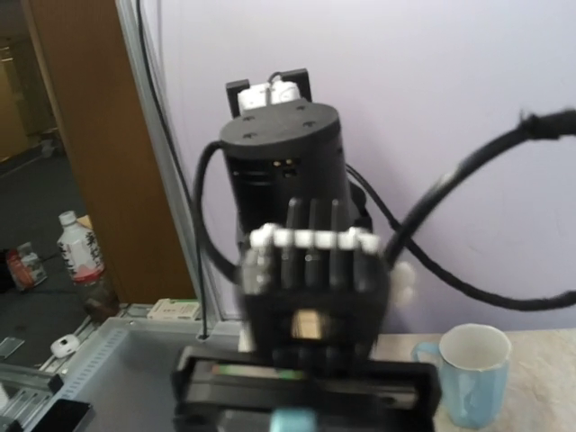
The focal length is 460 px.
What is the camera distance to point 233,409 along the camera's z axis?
148mm

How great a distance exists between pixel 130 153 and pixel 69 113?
0.263m

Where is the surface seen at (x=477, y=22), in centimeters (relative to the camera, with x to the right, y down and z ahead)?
(24.9, -24.9, 53.7)

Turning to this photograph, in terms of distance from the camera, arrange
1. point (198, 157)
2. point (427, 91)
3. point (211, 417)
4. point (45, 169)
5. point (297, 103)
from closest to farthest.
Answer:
point (211, 417)
point (297, 103)
point (427, 91)
point (198, 157)
point (45, 169)

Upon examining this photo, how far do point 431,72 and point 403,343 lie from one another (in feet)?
1.324

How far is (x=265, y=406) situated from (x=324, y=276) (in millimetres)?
76

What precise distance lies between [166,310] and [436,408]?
786 mm

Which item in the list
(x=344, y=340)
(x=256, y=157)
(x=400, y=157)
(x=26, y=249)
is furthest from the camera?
(x=26, y=249)

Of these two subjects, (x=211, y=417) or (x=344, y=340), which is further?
(x=211, y=417)

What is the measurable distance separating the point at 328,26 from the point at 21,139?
6.035 m

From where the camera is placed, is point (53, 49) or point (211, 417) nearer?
point (211, 417)

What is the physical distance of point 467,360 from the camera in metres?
0.528

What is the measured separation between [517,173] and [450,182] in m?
0.573

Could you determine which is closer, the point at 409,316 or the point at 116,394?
the point at 116,394

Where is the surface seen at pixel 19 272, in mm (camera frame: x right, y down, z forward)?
(-1847, 391, 2934)

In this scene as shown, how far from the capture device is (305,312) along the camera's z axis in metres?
0.104

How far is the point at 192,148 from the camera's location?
72.2 cm

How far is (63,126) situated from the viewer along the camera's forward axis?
145.9 centimetres

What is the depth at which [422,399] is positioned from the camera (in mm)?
158

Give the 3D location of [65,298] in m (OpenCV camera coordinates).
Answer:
(-1.386, 0.521, 2.730)

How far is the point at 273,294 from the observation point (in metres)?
0.096

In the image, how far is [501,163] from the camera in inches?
23.87

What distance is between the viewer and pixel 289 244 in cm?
9.8
